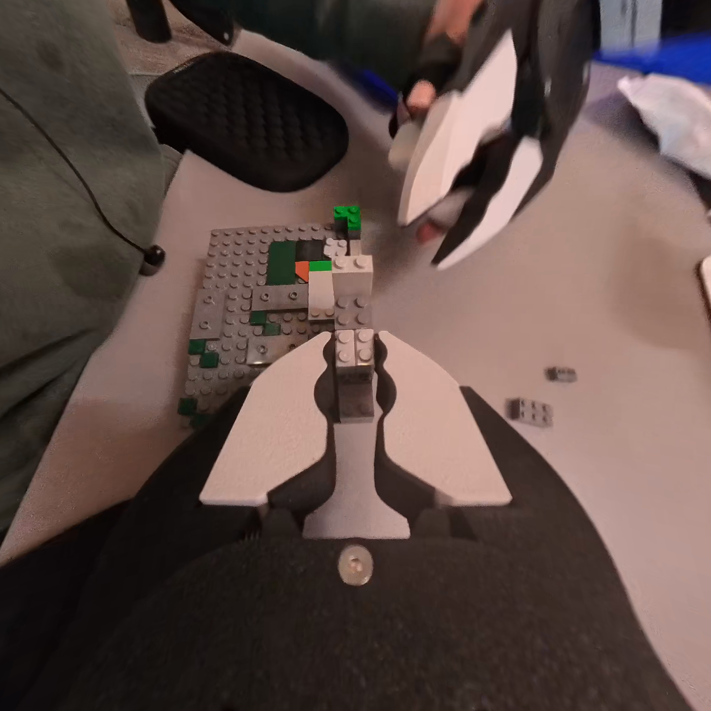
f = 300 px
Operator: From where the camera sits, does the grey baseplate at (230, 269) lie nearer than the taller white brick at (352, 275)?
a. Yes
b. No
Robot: b
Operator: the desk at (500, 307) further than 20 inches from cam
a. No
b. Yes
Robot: a
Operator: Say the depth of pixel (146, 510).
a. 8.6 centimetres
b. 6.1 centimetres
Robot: b
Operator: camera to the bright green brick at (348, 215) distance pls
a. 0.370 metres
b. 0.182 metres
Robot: b
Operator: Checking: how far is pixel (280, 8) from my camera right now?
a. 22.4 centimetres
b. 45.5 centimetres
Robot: a
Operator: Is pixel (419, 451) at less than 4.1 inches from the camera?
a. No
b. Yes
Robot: b
